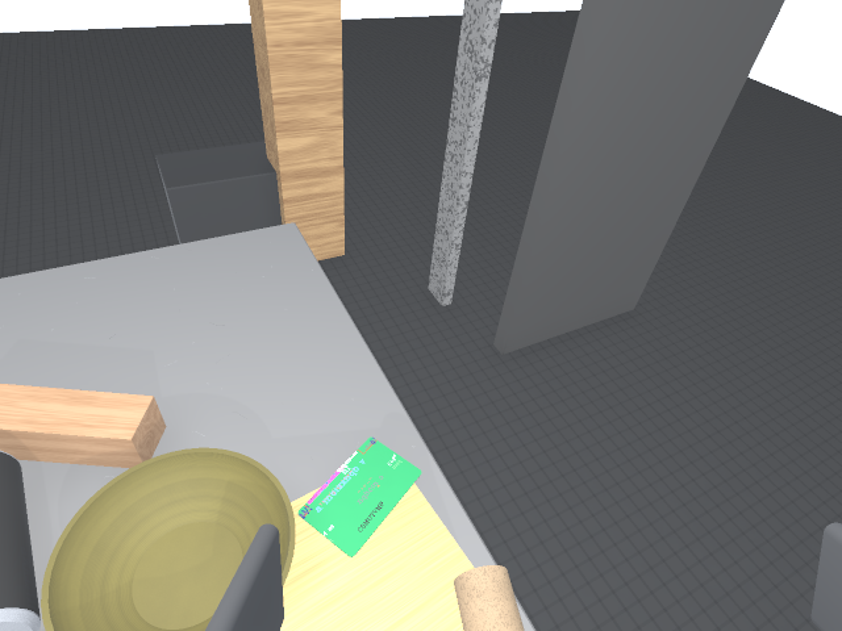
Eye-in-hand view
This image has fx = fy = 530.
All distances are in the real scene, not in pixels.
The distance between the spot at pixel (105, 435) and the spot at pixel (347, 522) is 7 inches.
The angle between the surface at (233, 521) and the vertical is 56°.
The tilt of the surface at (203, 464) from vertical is 31°.
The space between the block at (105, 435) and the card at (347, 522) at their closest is 5 inches.
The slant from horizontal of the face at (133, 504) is 46°.
